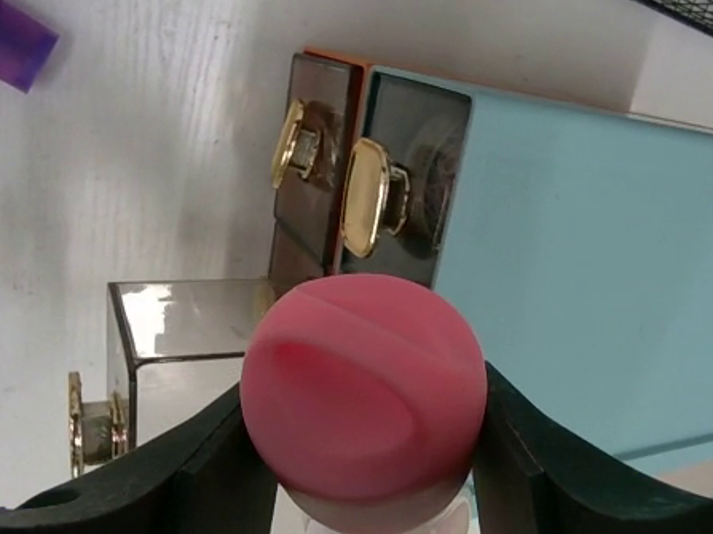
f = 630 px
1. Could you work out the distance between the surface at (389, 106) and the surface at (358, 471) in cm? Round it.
about 15 cm
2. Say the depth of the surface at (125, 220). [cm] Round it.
about 30 cm
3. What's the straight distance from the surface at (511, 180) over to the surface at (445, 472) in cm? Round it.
about 11 cm
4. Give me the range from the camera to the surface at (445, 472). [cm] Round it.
about 11 cm
